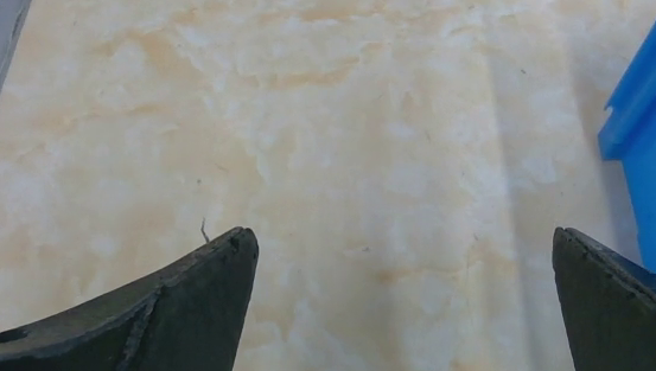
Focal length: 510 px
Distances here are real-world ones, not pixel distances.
[request] Please determine how far apart point (290, 319) and point (197, 144) are.
[reply] roughly 12.0 cm
[request] Which is the more faraway one, point (197, 144) or point (509, 304)?
[reply] point (197, 144)
[request] How far does point (290, 319) lie from the point of view of this shot?
[reply] roughly 26.5 cm
[request] I need to know if point (155, 305) is closer than 5 cm to the camera.
[reply] no
